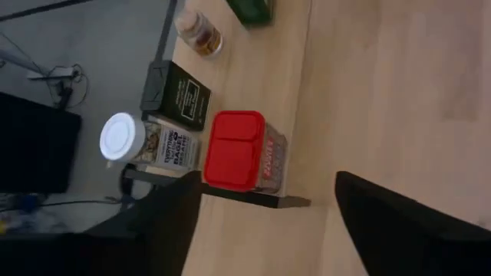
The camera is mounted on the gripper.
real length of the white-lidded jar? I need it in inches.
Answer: 4.2 inches
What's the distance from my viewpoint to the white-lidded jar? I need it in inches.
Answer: 8.5 inches
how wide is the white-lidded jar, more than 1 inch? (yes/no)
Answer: Yes
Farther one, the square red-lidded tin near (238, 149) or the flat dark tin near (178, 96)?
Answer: The flat dark tin
